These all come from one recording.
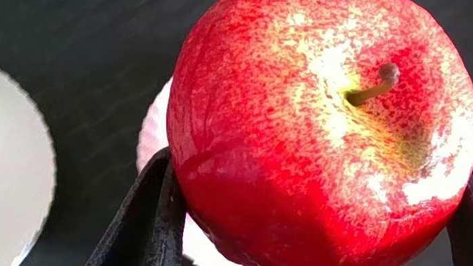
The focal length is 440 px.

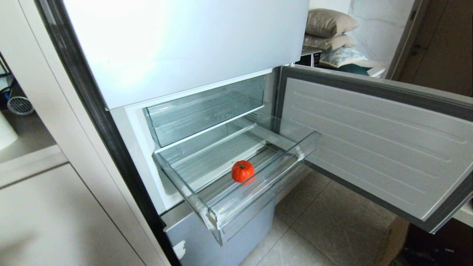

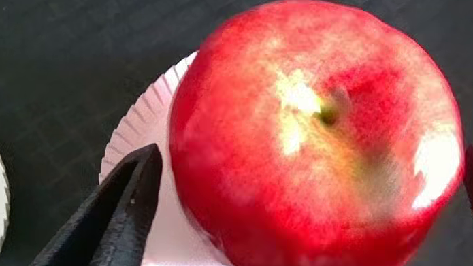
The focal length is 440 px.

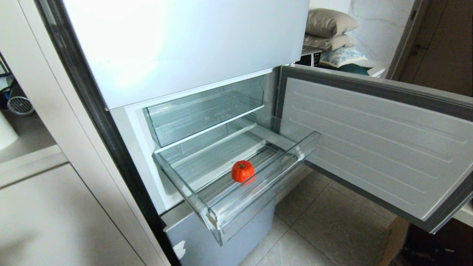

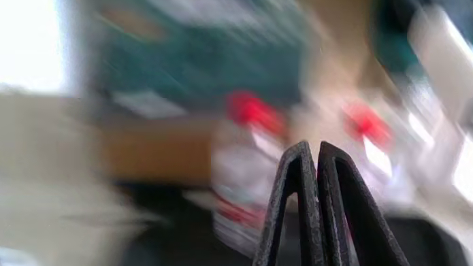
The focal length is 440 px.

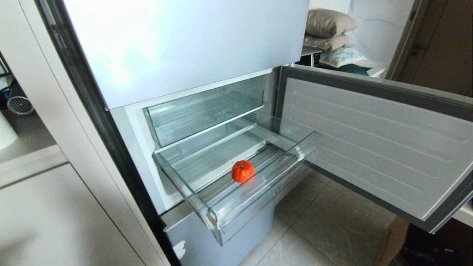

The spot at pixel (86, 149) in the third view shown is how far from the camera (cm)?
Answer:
17.0 centimetres
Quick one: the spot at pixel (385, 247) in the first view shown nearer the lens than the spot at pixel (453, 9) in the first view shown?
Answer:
yep
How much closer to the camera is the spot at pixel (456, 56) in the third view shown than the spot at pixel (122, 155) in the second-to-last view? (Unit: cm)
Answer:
43.8 centimetres
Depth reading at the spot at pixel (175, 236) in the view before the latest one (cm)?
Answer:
59.6 centimetres
